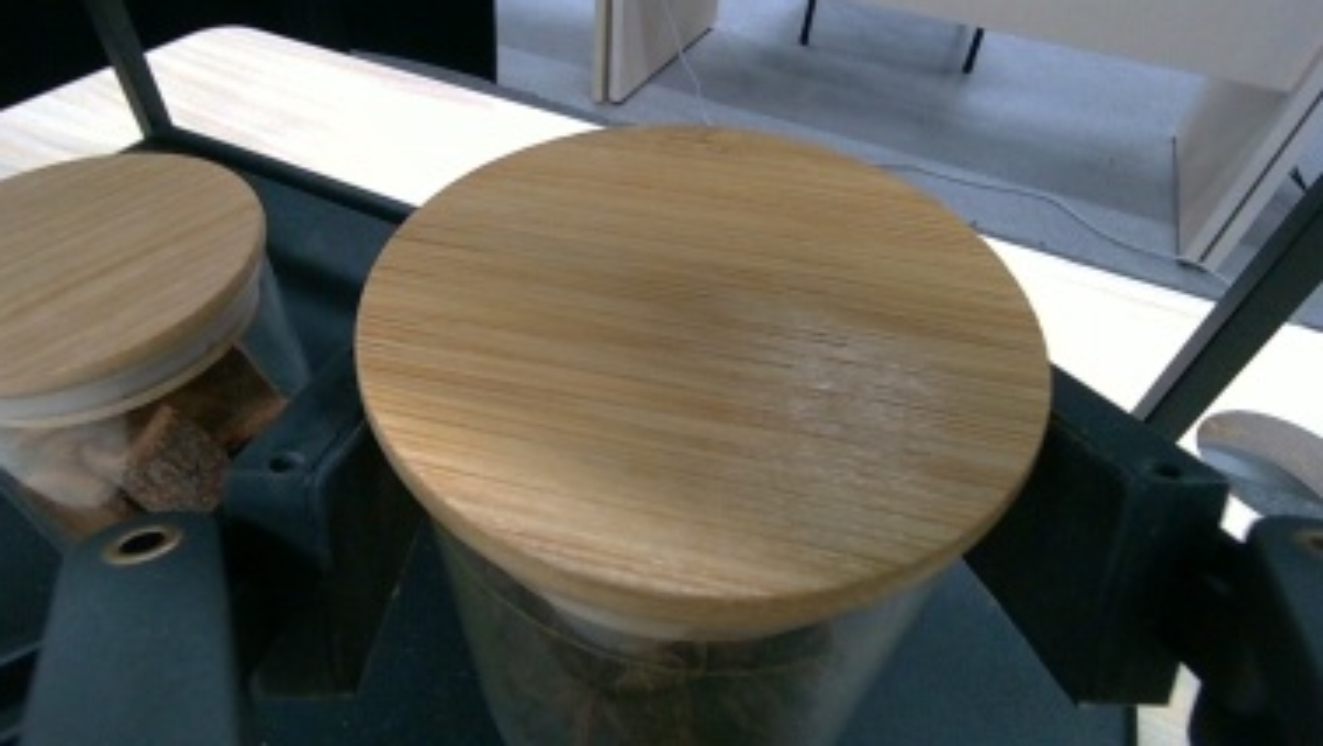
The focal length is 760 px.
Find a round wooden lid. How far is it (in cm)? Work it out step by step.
Location: (705, 376)
Endpoints: (362, 380), (1048, 380)
Apparent size = 1048 - 362 = 686 px
Physical size ≈ 5.4 cm
Depth = focal length * physical size / apparent size = 760 * 5.4 / 686 = 6.0 cm
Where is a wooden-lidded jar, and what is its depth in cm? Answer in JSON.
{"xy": [75, 309], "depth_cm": 12.8}
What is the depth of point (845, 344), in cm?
6.2
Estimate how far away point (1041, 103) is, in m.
1.849
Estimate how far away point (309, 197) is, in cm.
30.0
